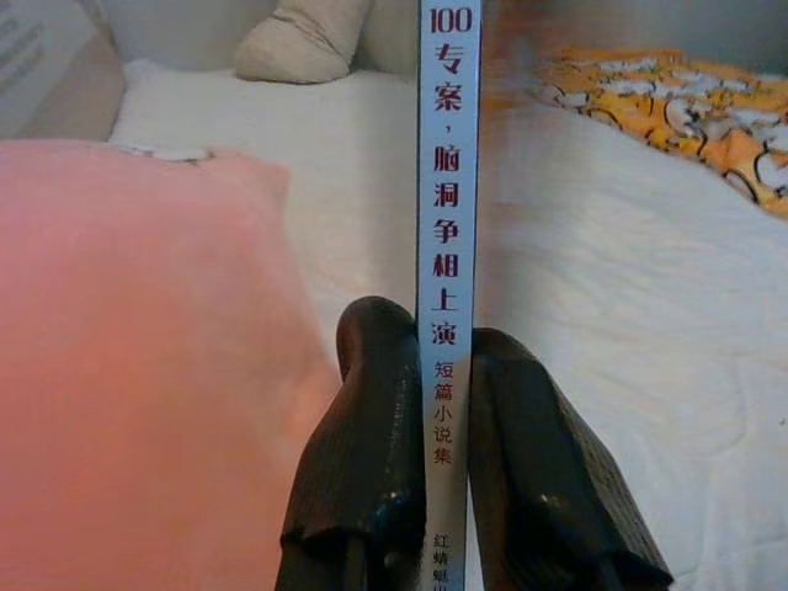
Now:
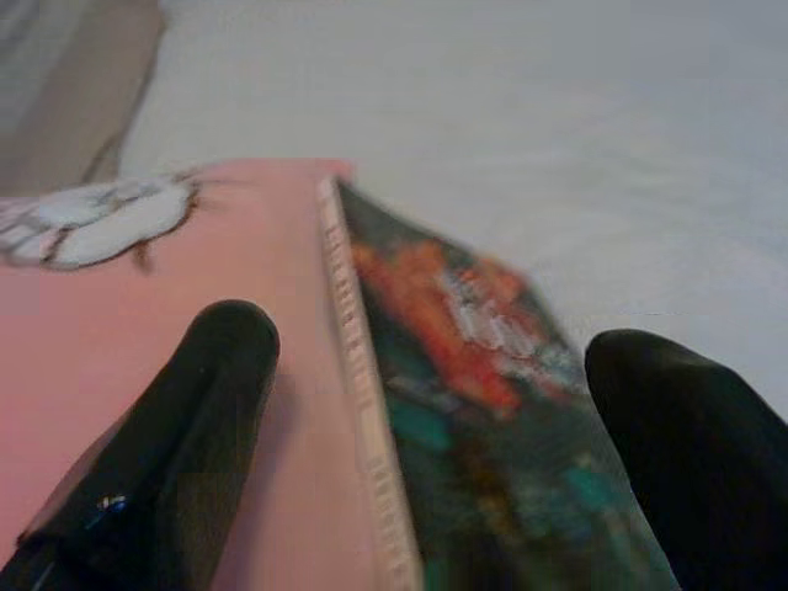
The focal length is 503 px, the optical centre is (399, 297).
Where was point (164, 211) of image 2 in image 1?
[192, 149]
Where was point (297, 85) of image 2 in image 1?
[243, 139]
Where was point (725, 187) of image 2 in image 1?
[521, 229]
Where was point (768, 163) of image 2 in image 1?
[548, 220]
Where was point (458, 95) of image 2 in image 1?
[363, 161]
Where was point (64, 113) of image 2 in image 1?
[54, 125]
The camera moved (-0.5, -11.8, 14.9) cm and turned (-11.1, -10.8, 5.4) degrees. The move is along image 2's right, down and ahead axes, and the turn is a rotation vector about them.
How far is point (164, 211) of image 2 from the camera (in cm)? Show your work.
Same point in image 1: (192, 149)
Lens distortion: small
Corrected for the turn = (192, 149) rotated by (11.1, 10.8, -5.4) degrees = (268, 65)
Shift in y = 65 - 211 = -146 px
Pixels from centre = 65 - 297 = -232 px
Depth = (focal length · move down - pixels from centre · move ahead) / shift = (503 · (-11.8) - (-232) · 14.9) / (-146) = (-5935.4 - (-3456.8)) / (-146) = -2478.6 / (-146) = 17.0 cm
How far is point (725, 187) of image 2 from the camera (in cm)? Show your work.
Same point in image 1: (521, 229)
Lens distortion: small
Corrected for the turn = (521, 229) rotated by (11.1, 10.8, -5.4) degrees = (624, 100)
Shift in x = 624 - 725 = -101 px
Pixels from centre = 624 - 399 = 225 px
Depth = (focal length · move right - pixels from centre · move ahead) / shift = (503 · (-0.5) - 225 · 14.9) / (-101) = (-251.5 - 3352.5) / (-101) = -3604 / (-101) = 35.7 cm
